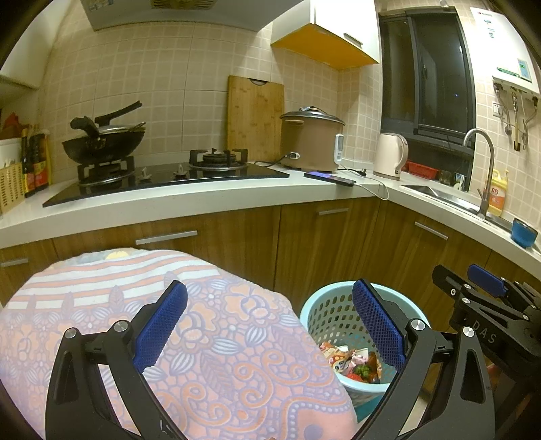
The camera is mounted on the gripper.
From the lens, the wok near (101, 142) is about 38.8cm away.
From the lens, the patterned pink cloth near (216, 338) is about 22.0cm away.
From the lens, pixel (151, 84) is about 66.5cm away.
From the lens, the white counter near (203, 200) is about 42.1cm away.
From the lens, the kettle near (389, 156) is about 89.8cm away.
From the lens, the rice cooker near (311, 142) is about 72.0cm away.
